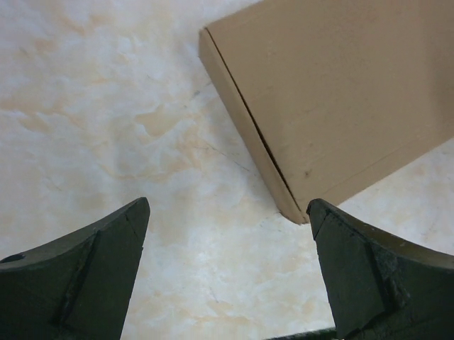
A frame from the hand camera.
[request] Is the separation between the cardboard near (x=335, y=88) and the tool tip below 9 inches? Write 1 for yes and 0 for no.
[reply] 1
